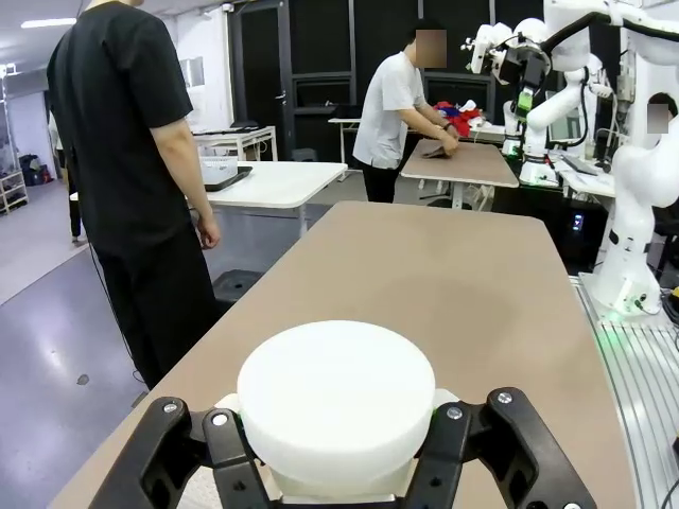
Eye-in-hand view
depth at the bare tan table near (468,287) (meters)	0.66
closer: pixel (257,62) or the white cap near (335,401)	white cap near (335,401)
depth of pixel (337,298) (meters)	0.64
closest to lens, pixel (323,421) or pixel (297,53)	pixel (323,421)
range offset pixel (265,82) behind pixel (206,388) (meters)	4.56
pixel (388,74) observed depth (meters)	1.87
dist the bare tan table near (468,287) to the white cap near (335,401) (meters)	0.61
